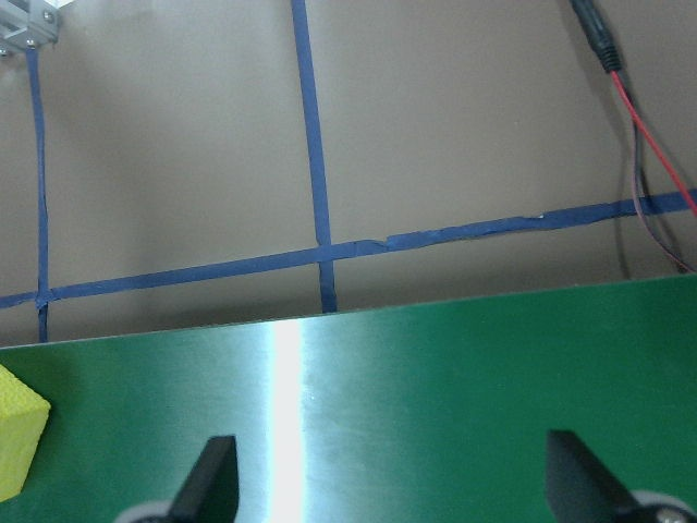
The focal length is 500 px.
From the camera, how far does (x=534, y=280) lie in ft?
0.91

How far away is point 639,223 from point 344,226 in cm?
16.5

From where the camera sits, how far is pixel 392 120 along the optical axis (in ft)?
1.03

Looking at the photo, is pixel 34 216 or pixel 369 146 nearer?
pixel 369 146

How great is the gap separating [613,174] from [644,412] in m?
0.13

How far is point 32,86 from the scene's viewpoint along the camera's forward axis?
1.390ft

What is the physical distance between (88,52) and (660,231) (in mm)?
427

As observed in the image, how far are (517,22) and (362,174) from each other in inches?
4.96

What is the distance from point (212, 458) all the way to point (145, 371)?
0.16 m

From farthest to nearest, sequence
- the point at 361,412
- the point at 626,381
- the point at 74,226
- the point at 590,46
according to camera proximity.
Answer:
the point at 74,226 → the point at 590,46 → the point at 361,412 → the point at 626,381

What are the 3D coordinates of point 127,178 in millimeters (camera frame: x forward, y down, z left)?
(381, -63, 170)

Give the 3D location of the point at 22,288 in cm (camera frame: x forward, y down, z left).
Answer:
(41.0, 2.2, 27.0)

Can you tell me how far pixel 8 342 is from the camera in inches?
16.17

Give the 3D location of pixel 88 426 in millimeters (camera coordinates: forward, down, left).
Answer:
(281, 93, 148)

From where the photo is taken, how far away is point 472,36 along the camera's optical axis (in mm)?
301

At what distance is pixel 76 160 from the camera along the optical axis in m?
0.40

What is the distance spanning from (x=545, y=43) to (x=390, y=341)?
19.4cm

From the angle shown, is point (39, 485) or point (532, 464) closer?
point (532, 464)

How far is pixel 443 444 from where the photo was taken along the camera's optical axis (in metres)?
0.22

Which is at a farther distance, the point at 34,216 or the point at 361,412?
the point at 34,216

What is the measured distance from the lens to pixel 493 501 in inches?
8.13

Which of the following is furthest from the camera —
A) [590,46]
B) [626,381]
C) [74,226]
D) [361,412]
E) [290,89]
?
[74,226]

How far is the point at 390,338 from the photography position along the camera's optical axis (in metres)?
0.23
